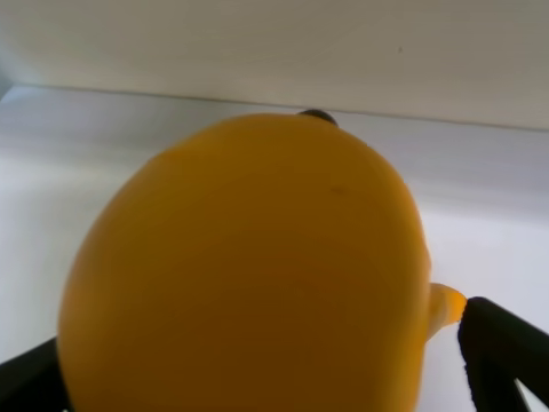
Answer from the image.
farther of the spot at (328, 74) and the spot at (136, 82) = spot at (136, 82)
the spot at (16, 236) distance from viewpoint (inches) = 8.1
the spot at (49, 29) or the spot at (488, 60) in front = spot at (488, 60)
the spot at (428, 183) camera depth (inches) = 7.5
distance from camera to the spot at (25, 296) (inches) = 7.4
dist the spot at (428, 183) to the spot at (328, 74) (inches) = 3.1
